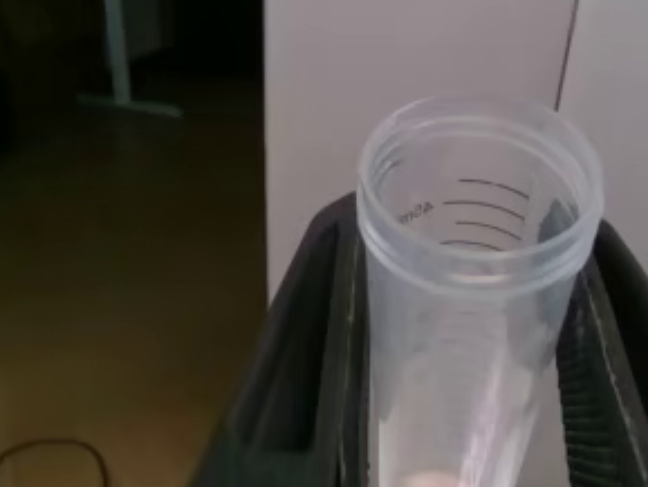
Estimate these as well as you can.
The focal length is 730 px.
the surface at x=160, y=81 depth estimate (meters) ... 3.6
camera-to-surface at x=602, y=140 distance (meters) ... 0.9
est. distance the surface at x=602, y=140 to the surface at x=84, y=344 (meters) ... 1.4
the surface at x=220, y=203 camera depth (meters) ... 2.5
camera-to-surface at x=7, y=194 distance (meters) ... 2.6
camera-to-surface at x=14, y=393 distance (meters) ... 1.7
